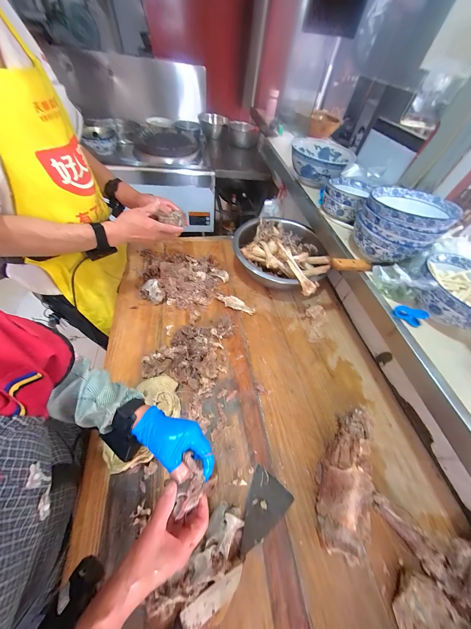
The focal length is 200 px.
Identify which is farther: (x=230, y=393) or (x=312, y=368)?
(x=312, y=368)

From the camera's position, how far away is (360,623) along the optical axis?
1.121 ft

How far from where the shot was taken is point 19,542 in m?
0.20

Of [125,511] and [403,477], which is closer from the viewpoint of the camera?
[125,511]

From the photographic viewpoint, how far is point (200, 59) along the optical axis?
1601mm

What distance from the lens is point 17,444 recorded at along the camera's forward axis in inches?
8.11

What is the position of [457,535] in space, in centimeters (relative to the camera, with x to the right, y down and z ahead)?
(44.8, 44.4, 40.8)

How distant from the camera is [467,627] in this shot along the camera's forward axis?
33.1 cm

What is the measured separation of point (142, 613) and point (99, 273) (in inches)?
26.84

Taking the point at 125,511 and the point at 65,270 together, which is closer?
the point at 125,511

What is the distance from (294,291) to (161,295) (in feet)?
1.51

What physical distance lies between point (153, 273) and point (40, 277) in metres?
0.30

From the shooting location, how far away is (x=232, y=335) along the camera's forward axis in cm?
62.7

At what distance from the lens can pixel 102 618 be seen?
8.27 inches

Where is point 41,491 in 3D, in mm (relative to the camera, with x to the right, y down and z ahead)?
(-219, 199, 228)

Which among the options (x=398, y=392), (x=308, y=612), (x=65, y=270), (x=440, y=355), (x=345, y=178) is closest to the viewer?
(x=308, y=612)

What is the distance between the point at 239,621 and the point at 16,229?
78.5 centimetres

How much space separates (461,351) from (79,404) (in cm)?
73.6

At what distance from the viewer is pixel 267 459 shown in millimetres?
458

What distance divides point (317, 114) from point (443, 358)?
1535 millimetres

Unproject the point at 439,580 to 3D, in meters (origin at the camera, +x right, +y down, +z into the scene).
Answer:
(0.360, 0.468, 0.357)

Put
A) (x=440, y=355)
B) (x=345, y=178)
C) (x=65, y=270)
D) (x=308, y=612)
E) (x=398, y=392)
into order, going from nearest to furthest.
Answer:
(x=308, y=612), (x=440, y=355), (x=65, y=270), (x=398, y=392), (x=345, y=178)

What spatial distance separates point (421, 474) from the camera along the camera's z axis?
47.1 cm
